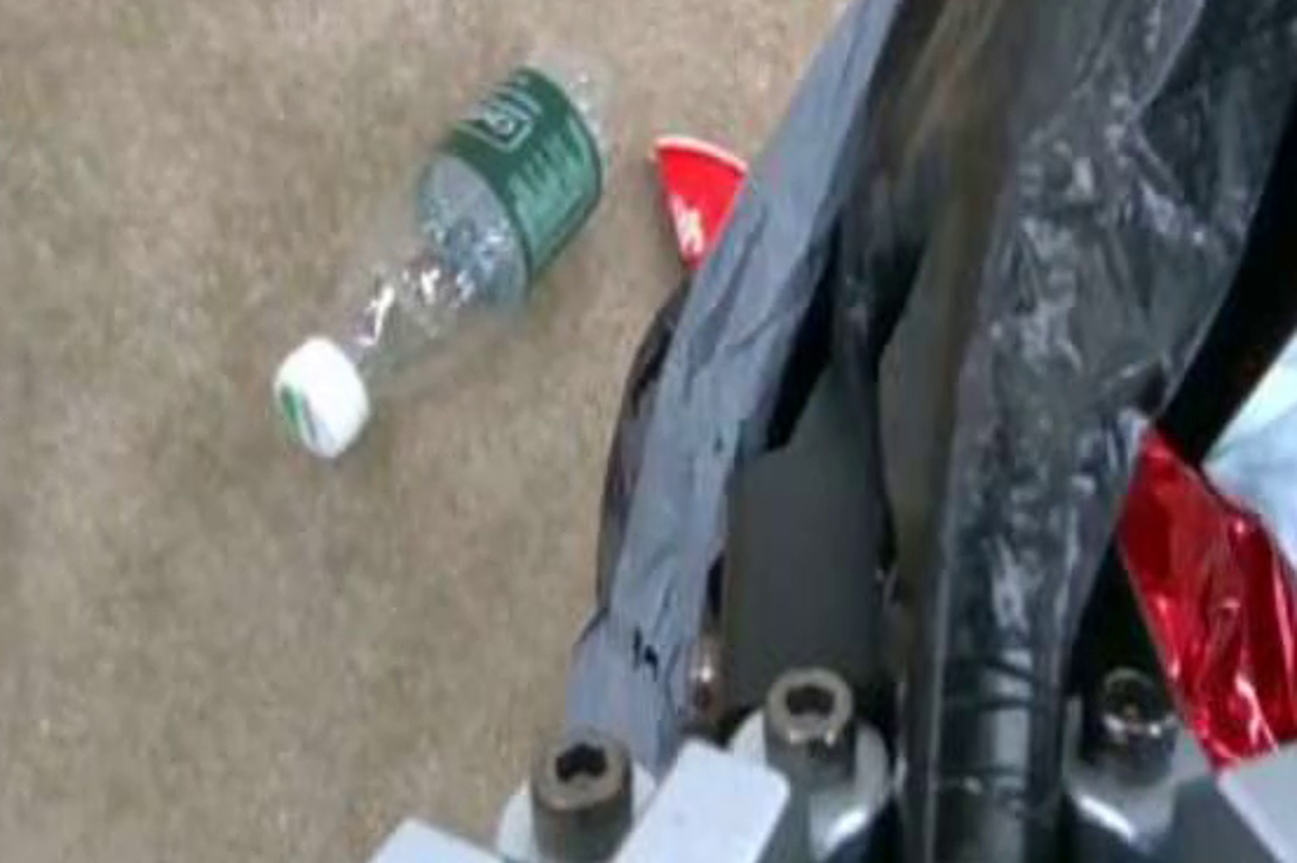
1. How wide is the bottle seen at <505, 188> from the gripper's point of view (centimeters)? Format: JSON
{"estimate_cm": 6.7}
